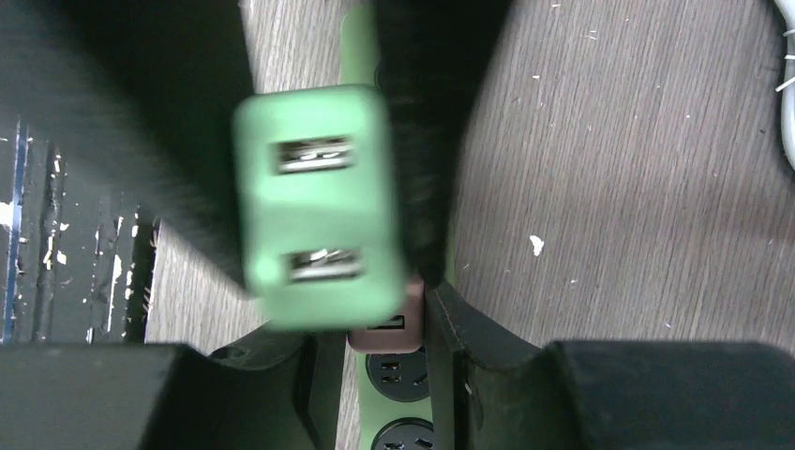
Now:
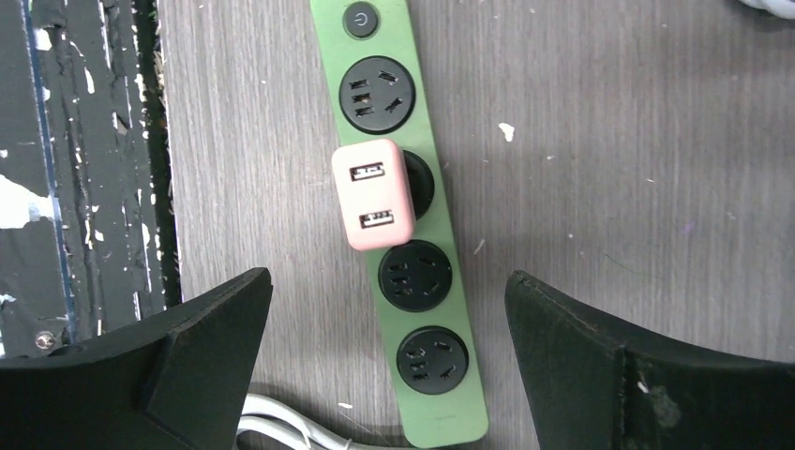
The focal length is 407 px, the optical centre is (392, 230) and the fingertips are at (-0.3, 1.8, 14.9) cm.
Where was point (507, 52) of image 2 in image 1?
[555, 165]
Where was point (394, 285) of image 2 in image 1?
[382, 369]
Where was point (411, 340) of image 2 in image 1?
[391, 430]
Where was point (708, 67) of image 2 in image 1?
[748, 226]
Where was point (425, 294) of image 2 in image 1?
[414, 385]
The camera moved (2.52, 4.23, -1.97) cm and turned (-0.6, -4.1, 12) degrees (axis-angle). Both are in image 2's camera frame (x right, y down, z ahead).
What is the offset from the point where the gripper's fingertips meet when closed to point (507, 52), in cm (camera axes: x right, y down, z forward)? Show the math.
Match in image 1: (555, 165)
Lens distortion: small
Without the rotation = (555, 165) rotated by (0.6, 4.1, -12) degrees = (572, 122)
Parallax in y = 122 − 52 = 70 px
Pixels from centre = 122 − 230 = -108 px
Depth = (focal length × move down − pixels from centre × move ahead) ÷ parallax = (407 × 4.23 − (-108) × (-1.97)) ÷ 70 = (1721.61 − 212.76) ÷ 70 = 1508.85 ÷ 70 = 21.6 cm
Right of the camera = (x − centre x) × depth ÷ focal length = (507 − 392) × 21.6 ÷ 407 = 6.1 cm
Down from the camera = (y − centre y) × depth ÷ focal length = (52 − 230) × 21.6 ÷ 407 = -9.4 cm
From the fingertips = (right, down, depth) − fingertips = (6.1, -9.4, 21.6) − (-0.3, 1.8, 14.9) = (6.4, -11.2, 6.7) cm
Would the fingertips close on that exact spot? no
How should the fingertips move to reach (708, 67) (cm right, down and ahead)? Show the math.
Match in image 1: (748, 226)
Lens distortion: small
Without the rotation = (748, 226) rotated by (0.6, 4.1, -12) degrees = (793, 139)
Parallax in x = 793 − 708 = 85 px
Pixels from centre = 793 − 392 = 401 px
Depth = (focal length × move right − pixels from centre × move ahead) ÷ parallax = (407 × 2.52 − 401 × (-1.97)) ÷ 85 = (1025.64 − (-789.97)) ÷ 85 = 1815.61 ÷ 85 = 21.4 cm
Right of the camera ≈ 16.9 cm
Down from the camera ≈ -8.7 cm
From the fingertips = (right, down, depth) − fingertips = (16.9, -8.7, 21.4) − (-0.3, 1.8, 14.9) = (17.2, -10.5, 6.5) cm
Would the fingertips close on that exact spot? no
